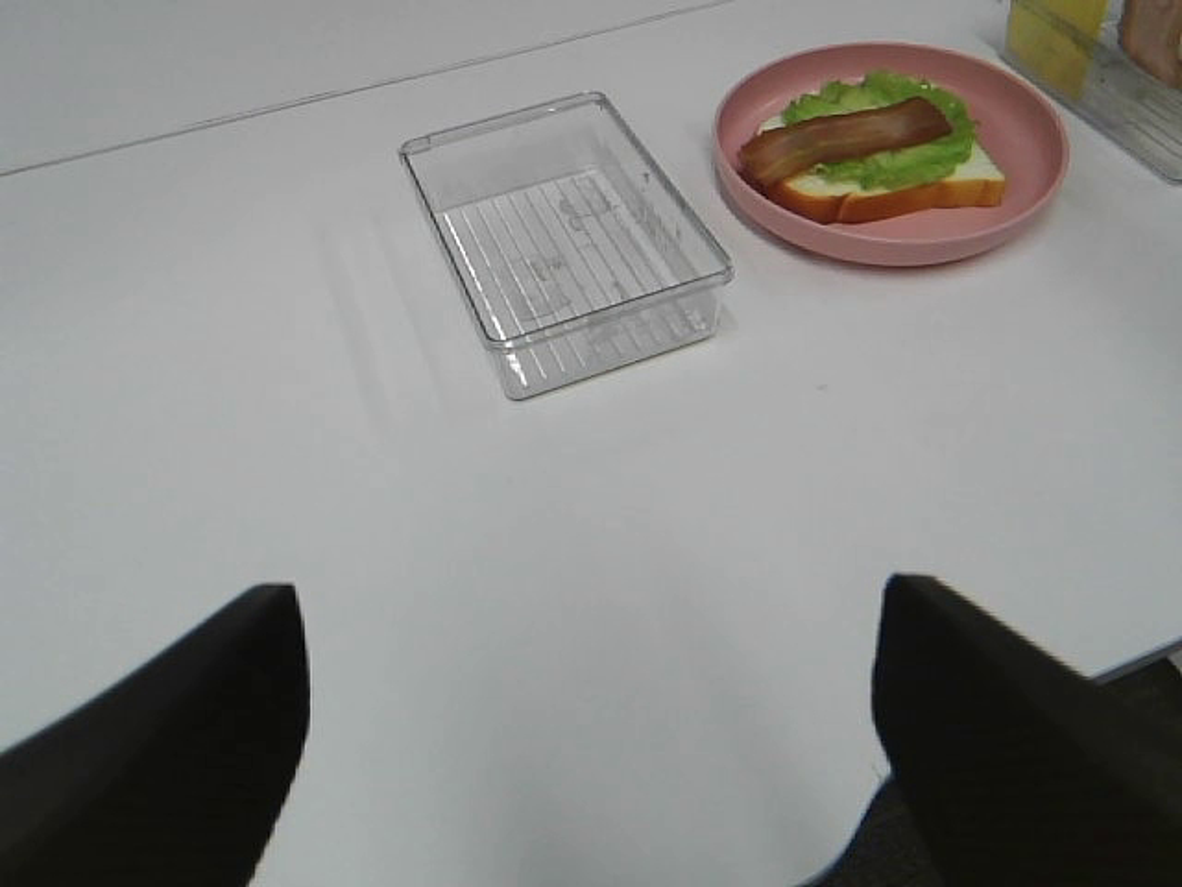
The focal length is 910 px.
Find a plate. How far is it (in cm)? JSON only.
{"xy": [1020, 130], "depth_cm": 57.5}
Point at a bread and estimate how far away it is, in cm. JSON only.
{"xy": [974, 183], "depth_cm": 53.9}
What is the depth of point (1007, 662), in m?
0.09
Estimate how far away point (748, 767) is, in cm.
34.8
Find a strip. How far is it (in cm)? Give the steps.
Position in the image: (778, 156)
Endpoints: (743, 166), (938, 109)
Size in pixels = √((938 - 743)² + (166 - 109)²) = 203 px
Physical size ≈ 12.5 cm
Distance = focal length · physical size / size in pixels = 910 · 12.5 / 203 = 56.0 cm
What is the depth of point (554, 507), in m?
0.43
